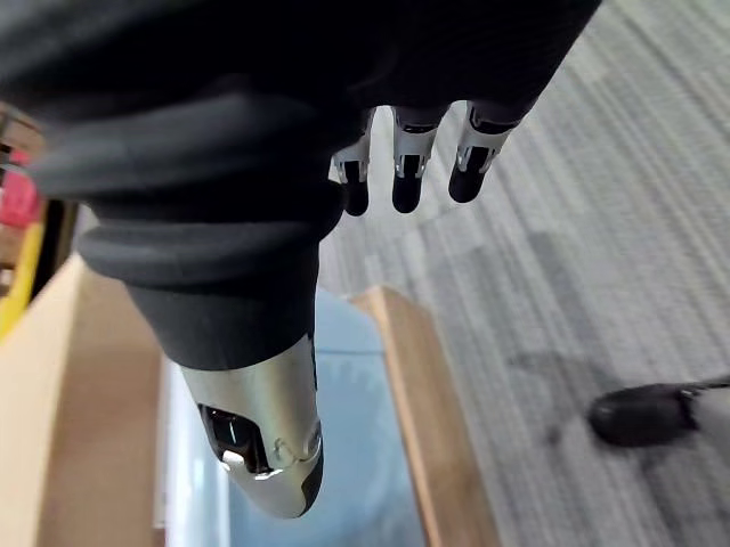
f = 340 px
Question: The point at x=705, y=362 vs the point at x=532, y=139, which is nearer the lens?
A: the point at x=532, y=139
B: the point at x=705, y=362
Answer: B: the point at x=705, y=362

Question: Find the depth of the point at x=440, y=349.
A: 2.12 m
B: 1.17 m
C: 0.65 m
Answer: C: 0.65 m

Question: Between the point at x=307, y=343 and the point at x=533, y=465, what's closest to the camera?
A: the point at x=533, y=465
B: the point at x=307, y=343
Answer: B: the point at x=307, y=343

